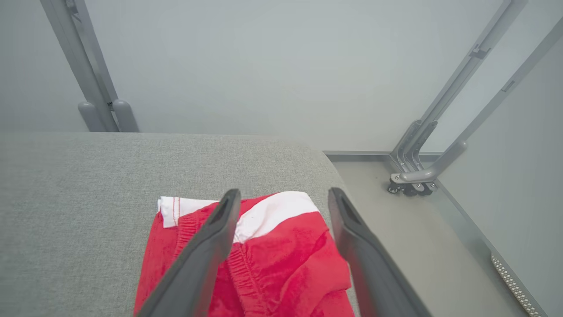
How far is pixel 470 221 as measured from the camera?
25.26 inches

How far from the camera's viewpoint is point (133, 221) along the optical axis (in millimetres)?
209

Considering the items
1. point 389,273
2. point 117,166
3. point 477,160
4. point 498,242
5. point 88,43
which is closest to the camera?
point 389,273

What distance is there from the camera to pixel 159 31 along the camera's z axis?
45.2 cm

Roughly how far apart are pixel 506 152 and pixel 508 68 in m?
0.232

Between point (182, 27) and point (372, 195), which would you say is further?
point (372, 195)

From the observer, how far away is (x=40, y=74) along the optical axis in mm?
448

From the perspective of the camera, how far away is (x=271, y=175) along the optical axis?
29.8 cm

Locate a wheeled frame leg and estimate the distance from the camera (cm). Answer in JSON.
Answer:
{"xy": [409, 178], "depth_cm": 77.8}

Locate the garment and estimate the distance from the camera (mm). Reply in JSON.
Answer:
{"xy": [281, 264], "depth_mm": 179}

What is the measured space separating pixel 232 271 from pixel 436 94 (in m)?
0.833

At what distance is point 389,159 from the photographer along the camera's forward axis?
35.40 inches

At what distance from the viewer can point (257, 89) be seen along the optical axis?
58.6cm

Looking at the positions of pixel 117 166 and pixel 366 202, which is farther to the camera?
pixel 366 202

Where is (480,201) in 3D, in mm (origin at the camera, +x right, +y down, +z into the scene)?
(581, 123, 611)

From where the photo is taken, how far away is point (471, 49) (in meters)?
0.605

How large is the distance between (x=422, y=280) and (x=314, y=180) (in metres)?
0.516

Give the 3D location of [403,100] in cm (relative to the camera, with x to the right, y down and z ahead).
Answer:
(40.5, -19.2, 70.2)

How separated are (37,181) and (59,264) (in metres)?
0.117
